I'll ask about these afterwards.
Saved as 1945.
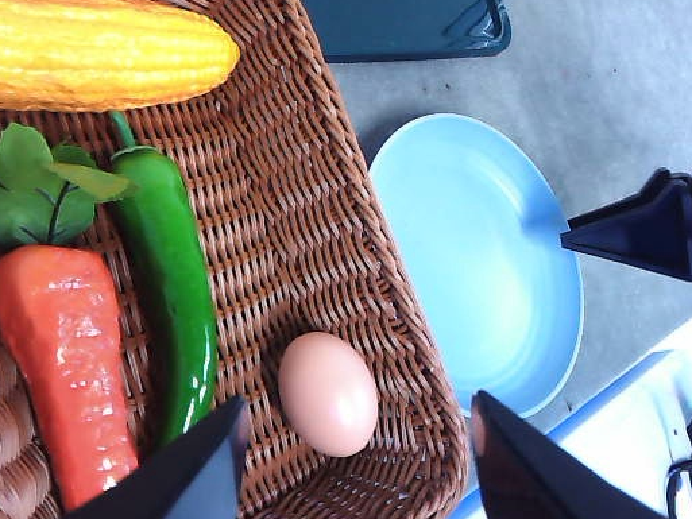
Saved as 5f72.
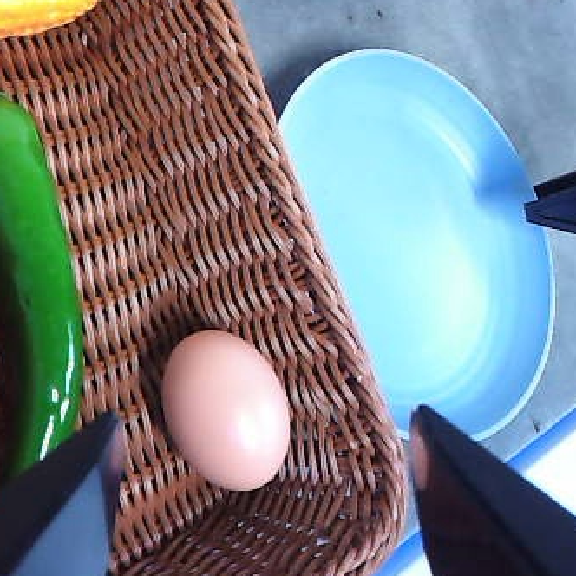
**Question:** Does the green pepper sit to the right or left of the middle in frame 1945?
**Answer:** left

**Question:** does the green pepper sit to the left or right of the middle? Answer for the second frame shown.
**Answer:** left

